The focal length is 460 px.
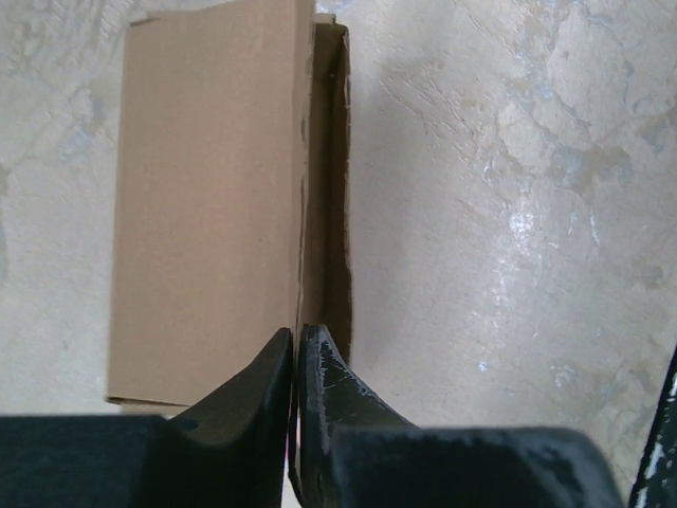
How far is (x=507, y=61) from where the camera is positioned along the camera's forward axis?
266mm

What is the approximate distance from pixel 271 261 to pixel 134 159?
0.273 feet

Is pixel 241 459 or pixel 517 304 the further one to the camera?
pixel 517 304

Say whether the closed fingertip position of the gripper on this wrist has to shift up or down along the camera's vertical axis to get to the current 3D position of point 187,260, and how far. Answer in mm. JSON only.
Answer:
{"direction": "up", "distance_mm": 23}

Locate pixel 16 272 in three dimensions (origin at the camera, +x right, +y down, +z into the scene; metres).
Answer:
(-0.181, 0.010, 0.248)

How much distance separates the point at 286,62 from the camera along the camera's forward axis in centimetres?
18.3

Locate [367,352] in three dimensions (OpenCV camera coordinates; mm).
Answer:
(16, 54, 248)

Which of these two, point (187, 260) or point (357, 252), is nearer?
point (187, 260)

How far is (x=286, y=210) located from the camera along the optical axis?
177mm

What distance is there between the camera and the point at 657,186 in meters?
0.26

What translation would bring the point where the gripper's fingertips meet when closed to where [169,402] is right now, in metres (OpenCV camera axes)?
(-0.058, 0.036, 0.037)

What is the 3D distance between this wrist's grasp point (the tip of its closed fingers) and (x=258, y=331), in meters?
0.03

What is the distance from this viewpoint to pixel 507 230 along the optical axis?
256 mm

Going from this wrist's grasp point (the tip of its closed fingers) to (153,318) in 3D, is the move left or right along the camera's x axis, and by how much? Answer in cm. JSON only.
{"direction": "left", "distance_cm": 6.7}

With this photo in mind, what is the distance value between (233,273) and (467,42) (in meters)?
0.20

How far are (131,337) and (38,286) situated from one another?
97mm

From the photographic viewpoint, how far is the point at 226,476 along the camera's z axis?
0.05 m

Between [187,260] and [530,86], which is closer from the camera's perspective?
[187,260]

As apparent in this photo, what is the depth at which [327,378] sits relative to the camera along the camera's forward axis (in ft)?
0.32

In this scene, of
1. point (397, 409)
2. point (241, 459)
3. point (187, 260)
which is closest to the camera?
point (241, 459)

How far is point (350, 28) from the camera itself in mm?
266

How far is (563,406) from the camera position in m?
0.25

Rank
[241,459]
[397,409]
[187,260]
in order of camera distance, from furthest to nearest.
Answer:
[397,409] → [187,260] → [241,459]

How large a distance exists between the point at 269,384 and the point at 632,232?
24.6 centimetres

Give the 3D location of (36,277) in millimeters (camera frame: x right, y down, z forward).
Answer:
(-169, 13, 248)

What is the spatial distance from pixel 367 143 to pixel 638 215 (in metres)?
0.16
